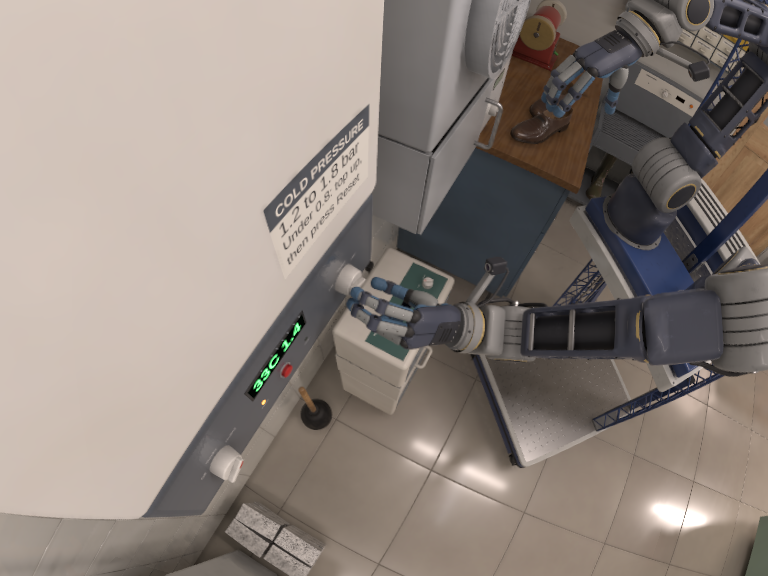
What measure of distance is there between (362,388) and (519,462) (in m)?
0.69

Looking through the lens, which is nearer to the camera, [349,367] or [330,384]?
[349,367]

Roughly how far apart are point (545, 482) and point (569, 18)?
2.33m

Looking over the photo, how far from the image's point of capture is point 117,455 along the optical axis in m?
0.20

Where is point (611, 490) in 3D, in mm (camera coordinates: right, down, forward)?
(1047, 932, 1458)

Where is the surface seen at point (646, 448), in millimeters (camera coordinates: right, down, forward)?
(1292, 790, 1551)

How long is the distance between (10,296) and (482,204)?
1.45 m

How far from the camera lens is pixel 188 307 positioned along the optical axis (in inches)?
8.64

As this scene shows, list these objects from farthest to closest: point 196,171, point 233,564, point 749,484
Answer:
point 749,484, point 233,564, point 196,171

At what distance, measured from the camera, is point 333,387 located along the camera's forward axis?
5.503 ft

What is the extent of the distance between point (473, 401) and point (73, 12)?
1.77m

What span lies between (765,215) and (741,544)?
203.1 cm

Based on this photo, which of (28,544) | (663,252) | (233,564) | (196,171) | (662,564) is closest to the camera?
(196,171)

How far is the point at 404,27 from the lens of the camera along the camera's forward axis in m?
0.42

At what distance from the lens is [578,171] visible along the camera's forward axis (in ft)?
3.83

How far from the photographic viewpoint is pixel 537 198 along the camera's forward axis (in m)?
1.27

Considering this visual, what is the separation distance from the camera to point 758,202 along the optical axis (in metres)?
0.52

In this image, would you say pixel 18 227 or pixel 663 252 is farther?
pixel 663 252

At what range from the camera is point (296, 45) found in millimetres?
193

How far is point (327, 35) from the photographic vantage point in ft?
0.70

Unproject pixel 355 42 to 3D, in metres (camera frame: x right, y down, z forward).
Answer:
(-0.020, -0.173, 0.244)

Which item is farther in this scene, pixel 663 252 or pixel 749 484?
pixel 749 484

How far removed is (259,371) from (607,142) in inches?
82.72
